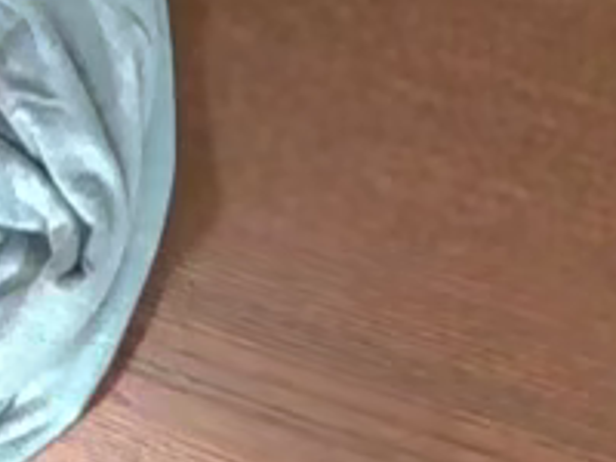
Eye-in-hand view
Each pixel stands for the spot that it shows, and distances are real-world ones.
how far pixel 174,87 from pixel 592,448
The vector from pixel 174,87 to pixel 592,448 has a length of 16.0 centimeters.

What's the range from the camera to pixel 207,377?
Pixel 207,377 lies at roughly 31.0 centimeters from the camera.

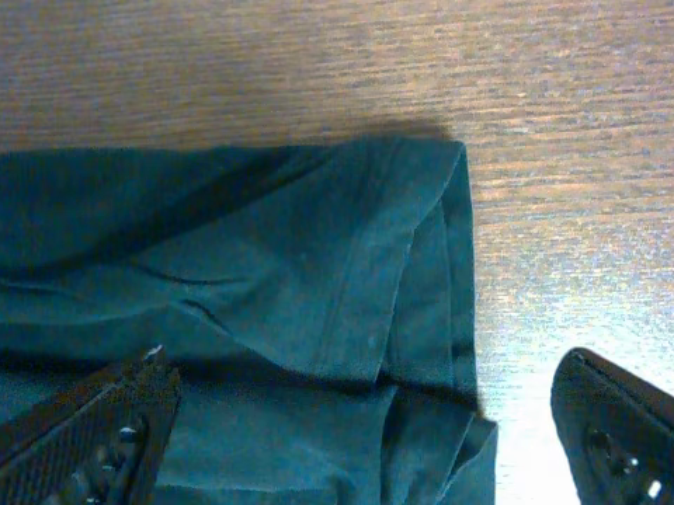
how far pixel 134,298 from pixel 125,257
The vector from pixel 134,298 to pixel 125,257 has a length of 1.6 centimeters.

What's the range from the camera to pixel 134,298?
Pixel 134,298 lies at roughly 18.4 centimeters from the camera.

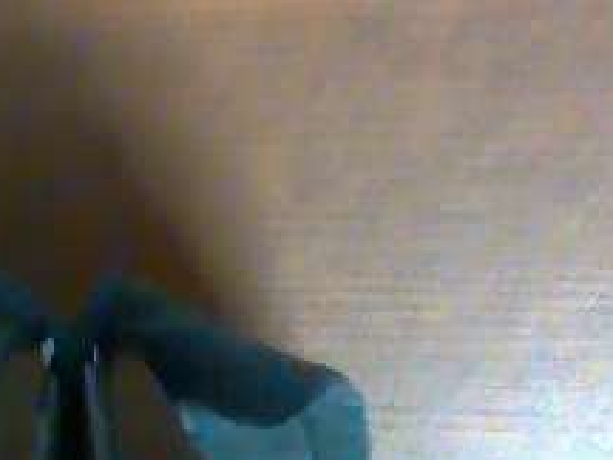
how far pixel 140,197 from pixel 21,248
The vector from pixel 140,197 to pixel 21,248 has a length of 3.0 centimeters.

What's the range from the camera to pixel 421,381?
Pixel 421,381 lies at roughly 21.1 centimeters from the camera.

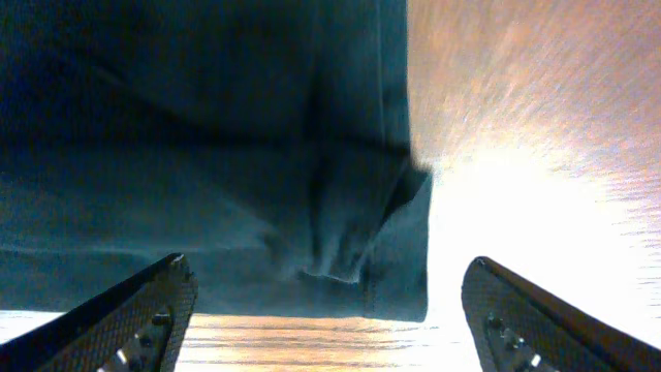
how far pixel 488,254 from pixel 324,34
The vector from pixel 488,254 to pixel 324,34 has a length of 10.6 centimeters.

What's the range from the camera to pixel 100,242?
Pixel 100,242 lies at roughly 14.4 centimeters from the camera.

